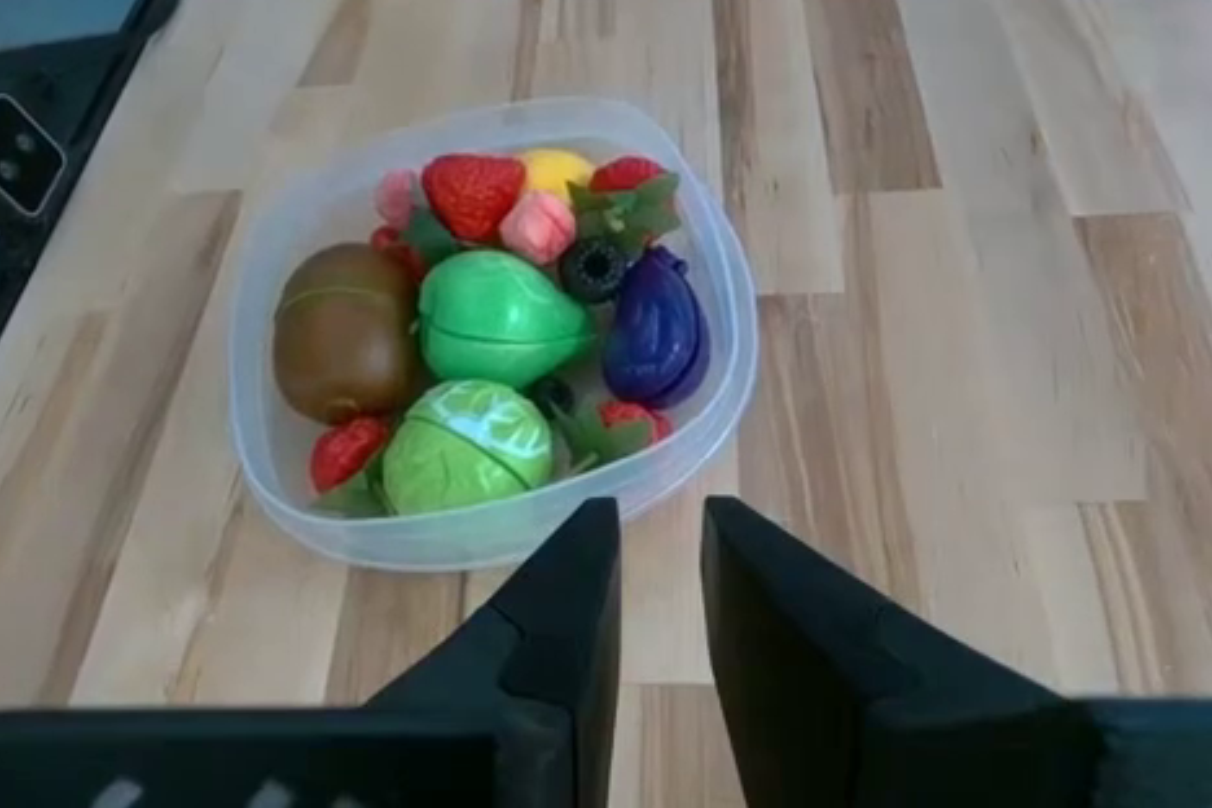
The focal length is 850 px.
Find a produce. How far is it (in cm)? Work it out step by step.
Pixel: (485, 322)
Endpoints: (417, 309), (590, 327)
Size in the image = √((590 - 417)² + (327 - 309)²) = 174 px
True size ≈ 5.8 cm
Distance = focal length × true size / size in the image = 850 × 5.8 / 174 = 28.3 cm
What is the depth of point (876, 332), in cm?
30.6
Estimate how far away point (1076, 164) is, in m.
0.335
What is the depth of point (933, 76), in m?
0.372
